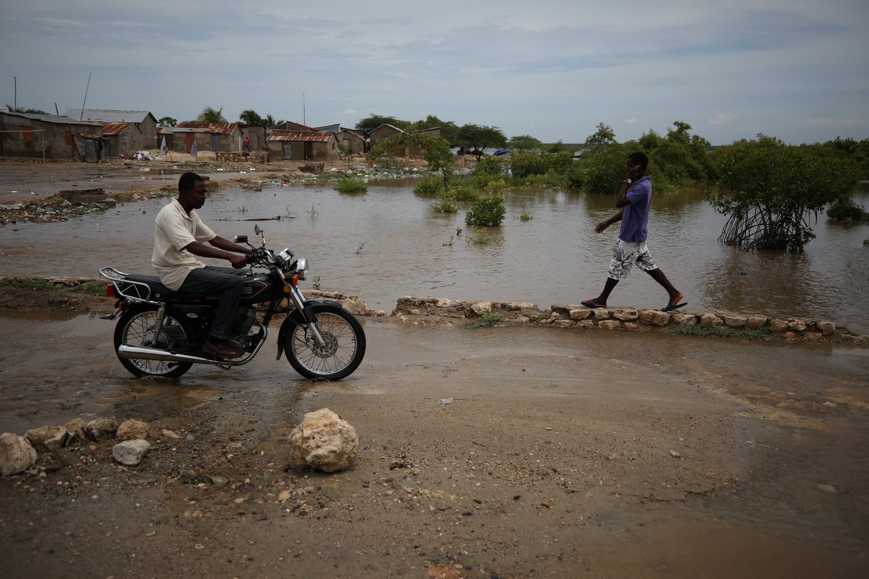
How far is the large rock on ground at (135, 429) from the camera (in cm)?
322.1
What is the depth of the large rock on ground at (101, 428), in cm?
321.3
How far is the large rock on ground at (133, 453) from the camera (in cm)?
298.8
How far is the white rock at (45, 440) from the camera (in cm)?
295.5
